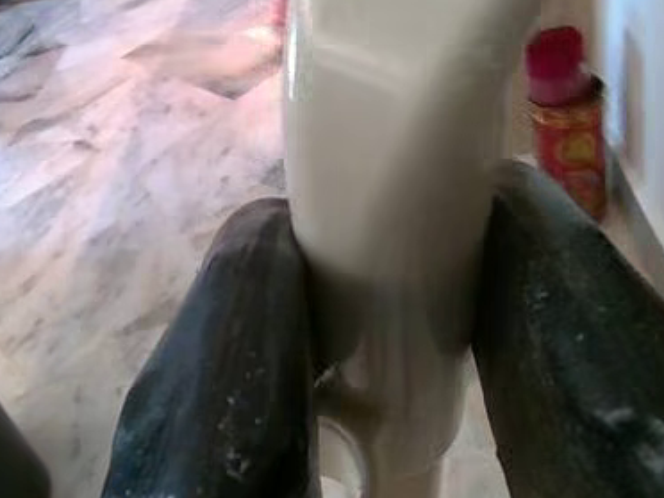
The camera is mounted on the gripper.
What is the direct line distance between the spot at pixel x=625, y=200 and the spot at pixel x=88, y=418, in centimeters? 87.6 centimeters
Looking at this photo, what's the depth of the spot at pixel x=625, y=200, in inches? Its depth is about 42.6 inches.
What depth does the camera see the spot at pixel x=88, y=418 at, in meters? 1.108 meters, roughly.
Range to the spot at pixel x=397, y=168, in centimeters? Roughly 6.6 centimeters.
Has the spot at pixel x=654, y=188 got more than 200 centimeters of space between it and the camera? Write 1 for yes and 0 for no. 0
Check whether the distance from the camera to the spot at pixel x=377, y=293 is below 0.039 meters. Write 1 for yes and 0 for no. 0
